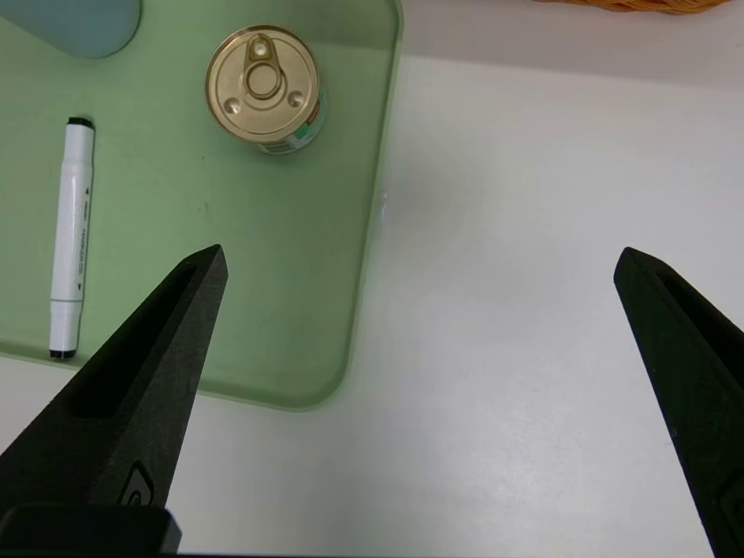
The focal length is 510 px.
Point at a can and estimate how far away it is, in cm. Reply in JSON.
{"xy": [266, 99], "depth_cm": 28.7}
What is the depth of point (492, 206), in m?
0.31
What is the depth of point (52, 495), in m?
0.06
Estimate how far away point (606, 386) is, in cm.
30.1
